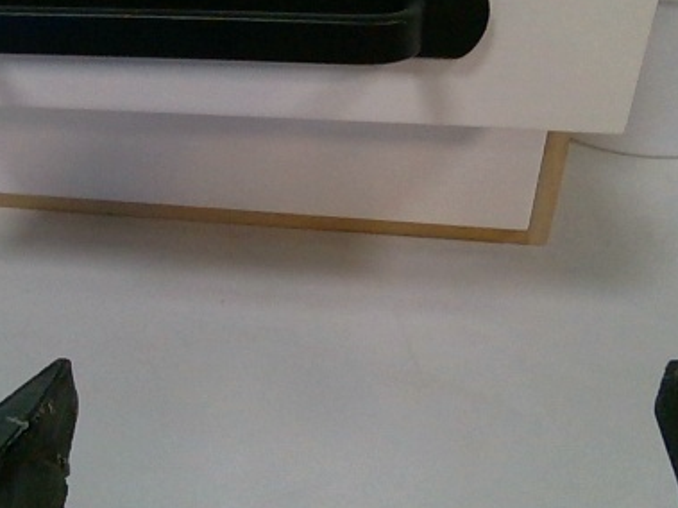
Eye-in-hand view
Q1. Along the tool's pointing axis, how far past the tip is the black bar handle at x=183, y=15?
A1. 148 millimeters.

Q2. How much do the fingers need to go left or right to get in line with the black bar handle at x=183, y=15?
A2. 43 millimeters to the left.

Q3. camera view, up or down, to get the fingers pointed at the black bar handle at x=183, y=15
A3. Up.

